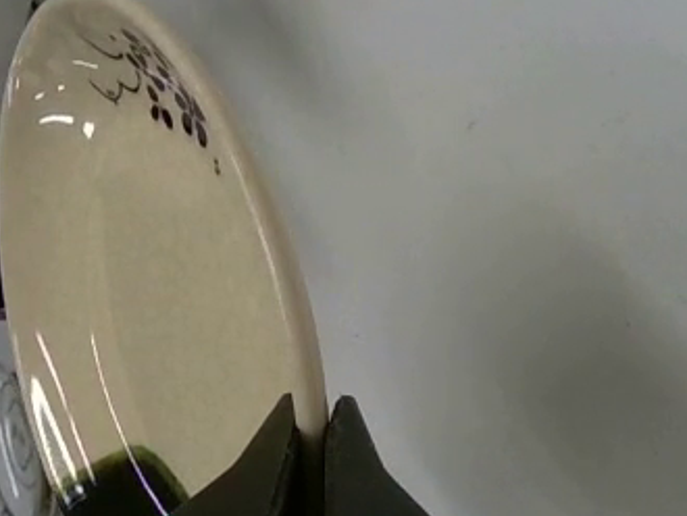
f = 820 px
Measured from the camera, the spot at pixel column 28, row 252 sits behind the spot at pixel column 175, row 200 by 45 mm.
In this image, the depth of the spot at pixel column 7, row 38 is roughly 837 mm.
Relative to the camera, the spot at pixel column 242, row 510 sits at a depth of 89 mm.
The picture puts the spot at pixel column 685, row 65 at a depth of 315 mm.
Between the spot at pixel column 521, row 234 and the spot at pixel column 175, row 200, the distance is 225 mm.
